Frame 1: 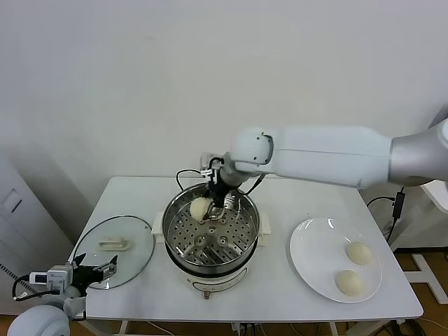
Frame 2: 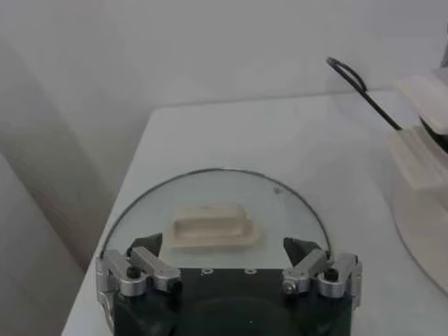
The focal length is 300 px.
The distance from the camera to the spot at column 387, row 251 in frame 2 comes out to 34 centimetres.
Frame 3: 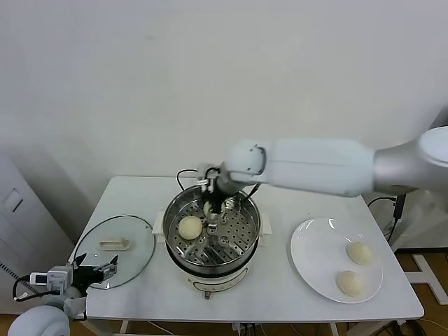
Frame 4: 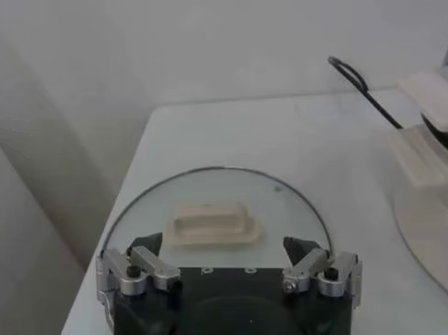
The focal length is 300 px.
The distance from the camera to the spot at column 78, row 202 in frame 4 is 81 centimetres.
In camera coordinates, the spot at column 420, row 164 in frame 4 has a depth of 26 centimetres.
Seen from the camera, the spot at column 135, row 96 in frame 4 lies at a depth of 62 centimetres.
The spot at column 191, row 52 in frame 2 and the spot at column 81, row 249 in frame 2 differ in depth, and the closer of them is the spot at column 191, row 52 in frame 2.
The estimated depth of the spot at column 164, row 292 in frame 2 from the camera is 15 centimetres.
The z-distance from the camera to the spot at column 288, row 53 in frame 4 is 57 centimetres.
